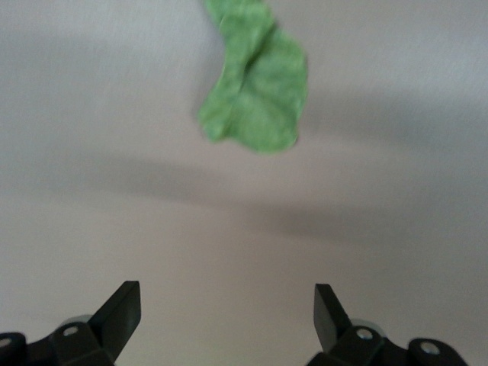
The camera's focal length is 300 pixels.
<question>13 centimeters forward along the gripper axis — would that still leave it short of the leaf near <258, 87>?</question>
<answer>no</answer>
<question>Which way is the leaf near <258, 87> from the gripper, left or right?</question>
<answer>right</answer>
